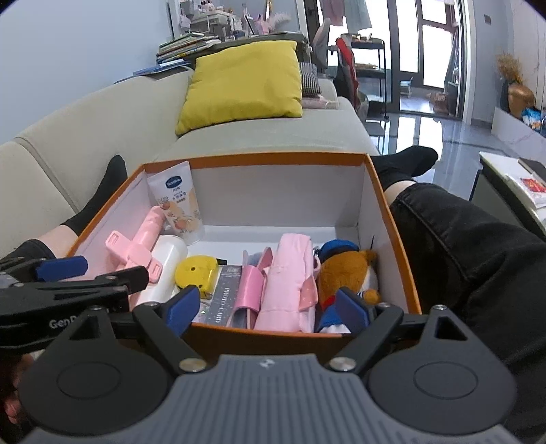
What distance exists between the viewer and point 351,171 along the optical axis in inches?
11.13

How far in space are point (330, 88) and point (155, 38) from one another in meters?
1.24

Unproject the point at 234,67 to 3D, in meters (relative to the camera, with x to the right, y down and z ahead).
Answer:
(-0.156, -0.699, 0.864)

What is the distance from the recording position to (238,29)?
5.410 feet

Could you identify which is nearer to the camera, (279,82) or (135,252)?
(135,252)

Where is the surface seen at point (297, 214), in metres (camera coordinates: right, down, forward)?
(0.032, -0.033, 0.336)

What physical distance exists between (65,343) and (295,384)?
0.225 feet

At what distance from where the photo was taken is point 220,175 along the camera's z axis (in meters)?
0.31

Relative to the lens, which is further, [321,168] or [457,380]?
[321,168]

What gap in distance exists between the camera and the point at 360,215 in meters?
0.31

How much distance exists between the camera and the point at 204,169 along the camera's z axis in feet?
1.02

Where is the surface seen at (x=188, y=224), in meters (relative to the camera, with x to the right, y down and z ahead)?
(-0.114, -0.020, 0.334)

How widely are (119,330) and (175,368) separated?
0.124ft

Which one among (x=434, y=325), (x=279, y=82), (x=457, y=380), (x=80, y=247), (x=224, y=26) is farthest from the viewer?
(x=224, y=26)

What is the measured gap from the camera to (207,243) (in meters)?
0.35

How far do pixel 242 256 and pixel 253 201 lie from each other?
73 mm

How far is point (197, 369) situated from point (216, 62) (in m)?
1.18

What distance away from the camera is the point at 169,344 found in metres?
0.07

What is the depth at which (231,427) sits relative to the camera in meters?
0.04

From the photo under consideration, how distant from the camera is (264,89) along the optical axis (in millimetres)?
814

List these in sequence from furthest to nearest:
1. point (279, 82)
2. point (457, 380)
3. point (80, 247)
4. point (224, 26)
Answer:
point (224, 26) → point (279, 82) → point (80, 247) → point (457, 380)

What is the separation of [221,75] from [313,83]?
0.39 m

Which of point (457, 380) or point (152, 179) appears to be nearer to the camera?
point (457, 380)
